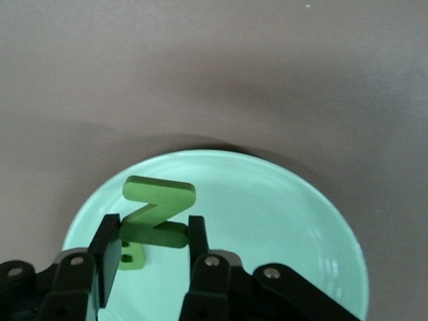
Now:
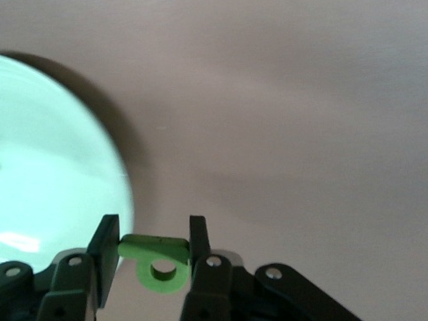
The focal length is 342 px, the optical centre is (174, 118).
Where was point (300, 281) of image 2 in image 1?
on the gripper
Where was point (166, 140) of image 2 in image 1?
[381, 222]
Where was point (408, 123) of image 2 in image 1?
out of view
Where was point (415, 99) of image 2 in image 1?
out of view
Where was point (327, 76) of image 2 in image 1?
out of view
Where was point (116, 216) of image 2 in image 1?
on the gripper
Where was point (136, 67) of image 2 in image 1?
[355, 153]
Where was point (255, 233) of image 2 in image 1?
out of view
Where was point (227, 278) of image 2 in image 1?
on the gripper
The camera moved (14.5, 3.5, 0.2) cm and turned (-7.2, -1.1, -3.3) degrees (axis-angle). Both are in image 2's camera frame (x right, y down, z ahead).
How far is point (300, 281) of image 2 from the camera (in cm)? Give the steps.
Match in image 1: it moves with the camera, so can't triangulate
Depth by eye ≈ 10.5 cm
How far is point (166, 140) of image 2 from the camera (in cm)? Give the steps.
Match in image 1: (381, 222)
Lens distortion: small
With the camera's turn undone = (381, 222) rotated by (7.2, 1.1, 3.3) degrees = (378, 189)
Disparity in x = 378 − 166 = 212 px
Pixels from centre = 378 − 174 = 204 px
Depth = (focal length × move right − pixels from centre × move ahead) ÷ disparity = (342 × 14.5 − 204 × 0.2) ÷ 212 = (4959 − 40.8) ÷ 212 = 4918.2 ÷ 212 = 23.2 cm
